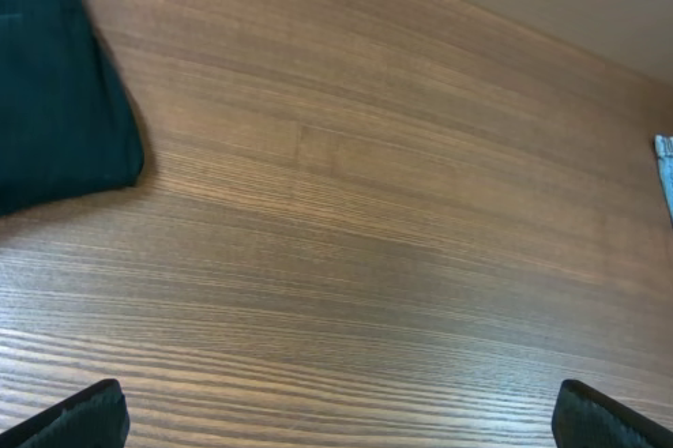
The black garment near (x=23, y=140) lies roughly 30 centimeters from the fingertips.
